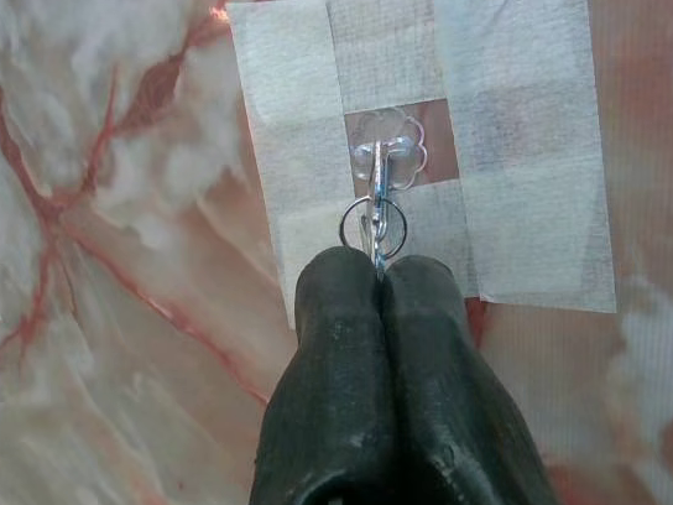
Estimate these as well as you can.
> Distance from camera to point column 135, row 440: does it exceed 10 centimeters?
Yes
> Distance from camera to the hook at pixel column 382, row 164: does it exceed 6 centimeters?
Yes
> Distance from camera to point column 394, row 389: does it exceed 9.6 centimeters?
No
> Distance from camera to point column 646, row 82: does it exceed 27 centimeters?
No
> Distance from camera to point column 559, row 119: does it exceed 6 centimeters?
Yes
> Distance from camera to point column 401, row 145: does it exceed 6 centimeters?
Yes
